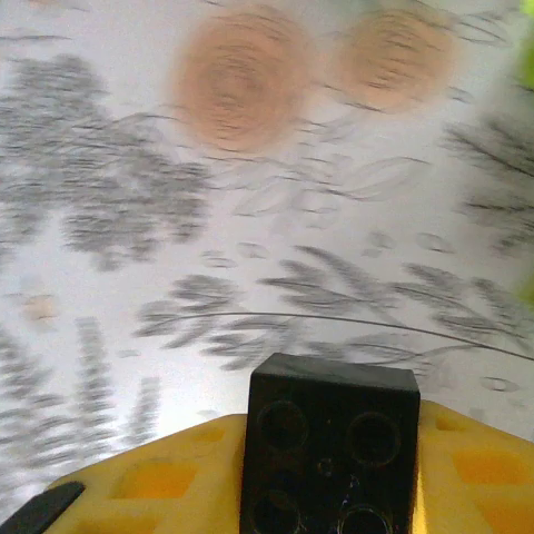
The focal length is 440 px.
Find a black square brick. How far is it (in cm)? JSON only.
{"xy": [333, 425], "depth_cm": 7.7}
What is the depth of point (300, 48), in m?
0.12
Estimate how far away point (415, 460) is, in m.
0.07
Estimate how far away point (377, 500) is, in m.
0.07
